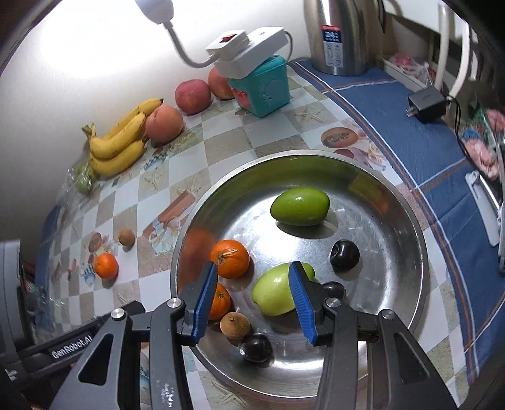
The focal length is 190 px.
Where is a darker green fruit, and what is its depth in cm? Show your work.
Location: (300, 207)
Edge pixels: (270, 206), (329, 206)
Apparent size = 329 - 270 = 59 px
Actual size ≈ 5.4 cm
Distance = focal length · actual size / apparent size = 190 · 5.4 / 59 = 17.4 cm
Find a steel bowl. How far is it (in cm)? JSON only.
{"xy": [410, 239], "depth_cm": 12.7}
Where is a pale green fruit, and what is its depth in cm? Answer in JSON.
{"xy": [274, 293], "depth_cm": 13.6}
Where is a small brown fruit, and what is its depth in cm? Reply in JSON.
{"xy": [235, 325], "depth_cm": 14.6}
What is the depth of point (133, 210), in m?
0.27
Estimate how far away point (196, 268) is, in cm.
18.5
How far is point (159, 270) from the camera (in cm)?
21.3
